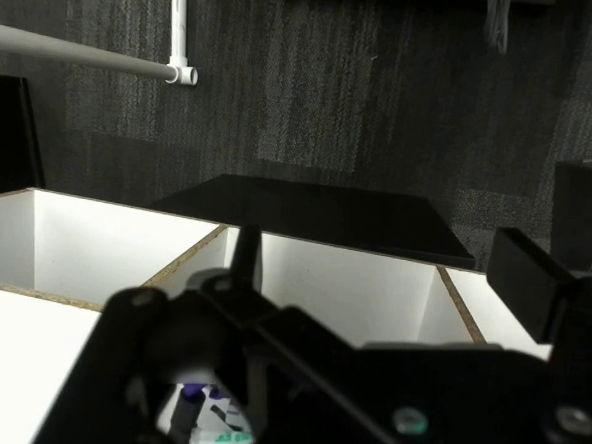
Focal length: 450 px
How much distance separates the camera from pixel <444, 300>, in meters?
I'd estimate 0.516 m.
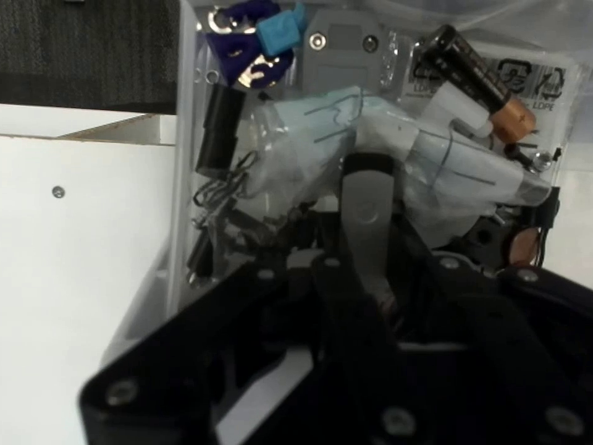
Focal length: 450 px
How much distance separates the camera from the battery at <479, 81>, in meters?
I'd estimate 0.156 m.
